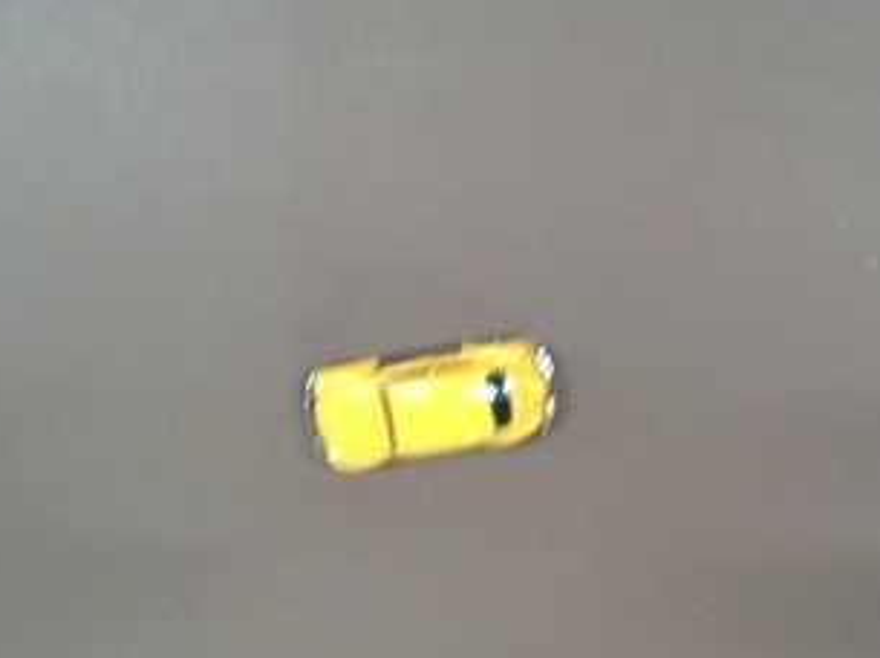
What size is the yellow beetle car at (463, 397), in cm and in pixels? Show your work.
Actual span ≈ 11.2 cm
Endpoints: (306, 423), (551, 383)
Span in the image = √((551 − 306)² + (423 − 383)²) = 248 px
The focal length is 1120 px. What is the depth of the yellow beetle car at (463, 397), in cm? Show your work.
Distance from the camera = focal length × actual span / span in the image = 1120 × 11.2 / 248 = 50.6 cm
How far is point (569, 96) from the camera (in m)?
0.49
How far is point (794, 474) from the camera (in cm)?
52.1
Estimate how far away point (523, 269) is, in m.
0.51
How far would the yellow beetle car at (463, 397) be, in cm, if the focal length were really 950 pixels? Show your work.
Distance from the camera = focal length × actual span / span in the image = 950 × 11.2 / 248 = 42.9 cm
